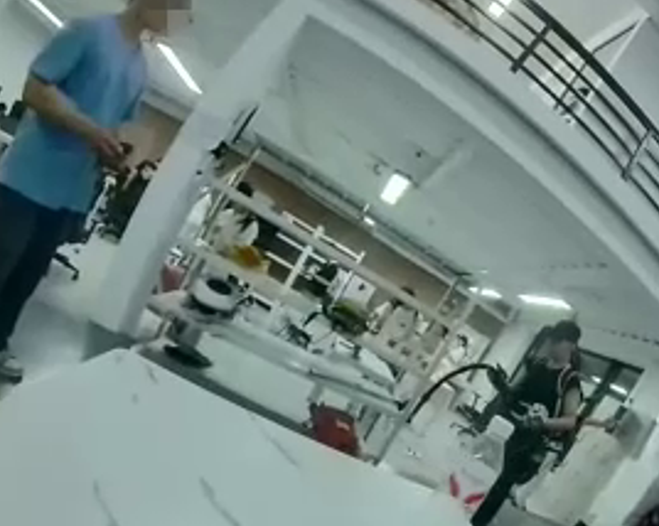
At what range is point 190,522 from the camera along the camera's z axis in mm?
318

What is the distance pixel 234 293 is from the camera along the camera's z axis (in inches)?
102.79

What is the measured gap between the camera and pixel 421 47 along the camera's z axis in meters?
2.430

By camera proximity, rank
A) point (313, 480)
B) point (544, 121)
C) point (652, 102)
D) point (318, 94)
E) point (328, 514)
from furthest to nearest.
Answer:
1. point (318, 94)
2. point (652, 102)
3. point (544, 121)
4. point (313, 480)
5. point (328, 514)

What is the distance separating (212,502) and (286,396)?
2915 millimetres

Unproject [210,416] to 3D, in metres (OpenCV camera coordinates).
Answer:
(-0.193, 0.223, 0.556)

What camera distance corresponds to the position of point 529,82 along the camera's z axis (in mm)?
2668

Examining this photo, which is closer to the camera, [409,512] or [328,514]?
[328,514]

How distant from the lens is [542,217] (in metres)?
3.091

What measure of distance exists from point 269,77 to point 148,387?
2.436 metres

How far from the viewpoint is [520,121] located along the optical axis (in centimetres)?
241.6

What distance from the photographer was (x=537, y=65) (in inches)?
105.74

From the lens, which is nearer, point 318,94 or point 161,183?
point 161,183

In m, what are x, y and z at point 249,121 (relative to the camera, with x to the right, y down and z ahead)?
(-0.528, -0.908, 2.559)

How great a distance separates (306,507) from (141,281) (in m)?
2.286

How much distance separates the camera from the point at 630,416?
3.120 meters

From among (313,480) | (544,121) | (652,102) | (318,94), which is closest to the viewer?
(313,480)

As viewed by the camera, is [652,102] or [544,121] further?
[652,102]

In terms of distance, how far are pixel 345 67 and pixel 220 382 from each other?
2.554 m

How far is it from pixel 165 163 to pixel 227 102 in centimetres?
50.6

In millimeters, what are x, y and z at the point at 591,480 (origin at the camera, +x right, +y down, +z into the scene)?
(2954, 2426, 3044)

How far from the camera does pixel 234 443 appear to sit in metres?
0.512

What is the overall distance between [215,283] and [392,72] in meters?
1.814
